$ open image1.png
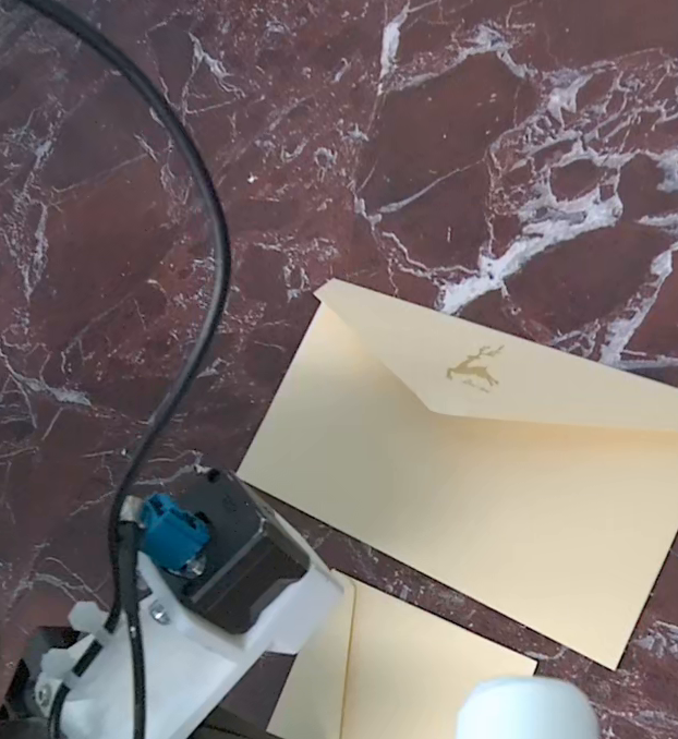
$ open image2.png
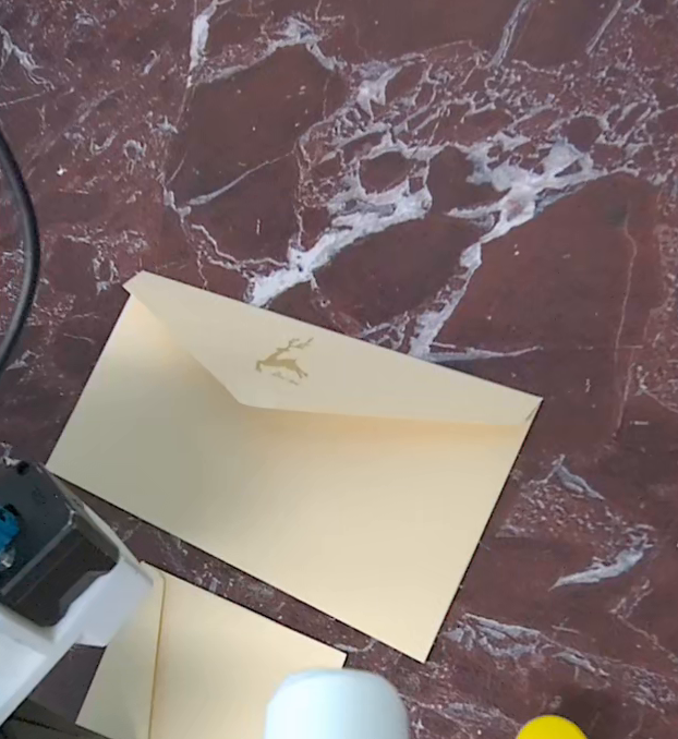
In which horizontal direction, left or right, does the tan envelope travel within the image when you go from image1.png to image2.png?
Left.
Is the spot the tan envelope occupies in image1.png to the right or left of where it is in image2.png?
Right.
